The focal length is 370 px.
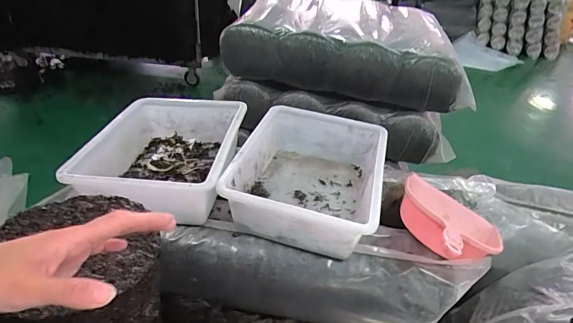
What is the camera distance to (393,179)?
91.2 cm

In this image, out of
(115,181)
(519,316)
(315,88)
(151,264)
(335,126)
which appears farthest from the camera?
(315,88)

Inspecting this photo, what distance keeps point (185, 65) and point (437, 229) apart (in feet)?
7.50

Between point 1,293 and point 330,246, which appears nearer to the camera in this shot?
point 1,293

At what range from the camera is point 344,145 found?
36.03 inches

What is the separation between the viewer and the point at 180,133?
38.06 inches

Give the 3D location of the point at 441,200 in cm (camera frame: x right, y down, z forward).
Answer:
(36.2, 9.2, 86.5)

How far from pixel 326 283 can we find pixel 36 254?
506 millimetres

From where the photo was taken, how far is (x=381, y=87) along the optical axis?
130.0 cm

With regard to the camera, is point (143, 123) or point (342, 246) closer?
point (342, 246)

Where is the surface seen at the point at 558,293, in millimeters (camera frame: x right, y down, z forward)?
(524, 253, 711)

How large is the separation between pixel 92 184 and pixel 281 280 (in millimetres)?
374

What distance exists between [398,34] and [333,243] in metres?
1.11

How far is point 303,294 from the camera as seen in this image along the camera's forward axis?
69.3cm

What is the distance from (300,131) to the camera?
2.989ft

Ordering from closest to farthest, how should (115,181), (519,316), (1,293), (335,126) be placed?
(1,293) → (115,181) → (519,316) → (335,126)

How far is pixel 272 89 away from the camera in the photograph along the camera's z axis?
134.1cm

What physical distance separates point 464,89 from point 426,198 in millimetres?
557

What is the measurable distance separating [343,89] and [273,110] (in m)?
0.52

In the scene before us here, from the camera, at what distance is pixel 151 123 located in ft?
3.07

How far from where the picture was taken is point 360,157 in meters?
0.91

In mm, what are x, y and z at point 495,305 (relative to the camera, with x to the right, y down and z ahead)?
(443, 304, 782)

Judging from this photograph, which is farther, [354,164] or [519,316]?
[354,164]
